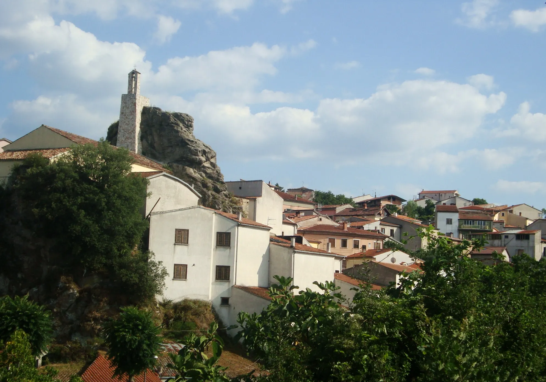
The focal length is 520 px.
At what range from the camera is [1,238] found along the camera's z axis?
3356 cm

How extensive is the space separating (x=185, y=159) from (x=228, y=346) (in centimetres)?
2125

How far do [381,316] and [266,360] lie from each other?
101 inches

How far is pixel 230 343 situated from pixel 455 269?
21030mm

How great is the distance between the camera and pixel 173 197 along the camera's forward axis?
35906mm

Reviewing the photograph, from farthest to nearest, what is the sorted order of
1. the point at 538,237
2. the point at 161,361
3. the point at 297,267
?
the point at 538,237
the point at 297,267
the point at 161,361

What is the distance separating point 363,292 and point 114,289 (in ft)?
74.3

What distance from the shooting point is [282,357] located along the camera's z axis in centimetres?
1048

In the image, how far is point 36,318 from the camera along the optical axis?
2494cm

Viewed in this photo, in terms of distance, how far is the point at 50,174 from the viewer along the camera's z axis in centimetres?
3148

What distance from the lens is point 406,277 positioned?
53.5ft

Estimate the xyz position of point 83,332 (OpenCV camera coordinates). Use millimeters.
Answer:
(-10876, 8117, 29812)

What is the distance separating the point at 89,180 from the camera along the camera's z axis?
3128 centimetres

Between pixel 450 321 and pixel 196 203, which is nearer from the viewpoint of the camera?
pixel 450 321

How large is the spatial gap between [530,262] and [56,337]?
26.8m

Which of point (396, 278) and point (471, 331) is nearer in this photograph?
point (471, 331)

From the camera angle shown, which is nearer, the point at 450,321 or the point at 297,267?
the point at 450,321

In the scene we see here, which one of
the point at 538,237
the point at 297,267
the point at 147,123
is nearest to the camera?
the point at 297,267

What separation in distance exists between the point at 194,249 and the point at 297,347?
22464mm

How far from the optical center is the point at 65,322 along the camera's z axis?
30.2 m

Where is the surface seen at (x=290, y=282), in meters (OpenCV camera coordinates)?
(0.49, 2.58, 14.73)

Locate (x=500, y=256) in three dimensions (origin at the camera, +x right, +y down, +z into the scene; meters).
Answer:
(7.22, 2.07, 16.48)

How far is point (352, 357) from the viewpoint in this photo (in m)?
10.2
